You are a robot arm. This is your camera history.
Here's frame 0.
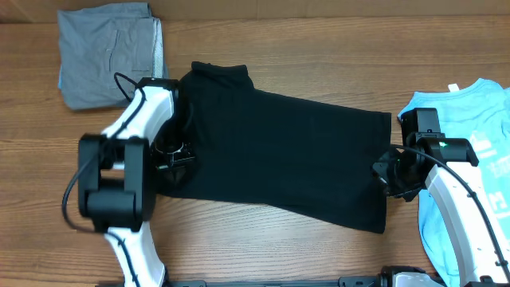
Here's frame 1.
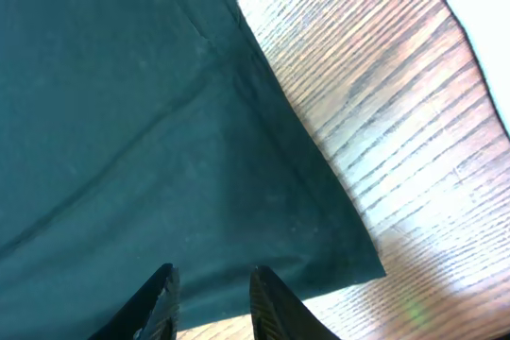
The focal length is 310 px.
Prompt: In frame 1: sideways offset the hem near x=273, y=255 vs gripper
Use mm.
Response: Close to 40 millimetres right.

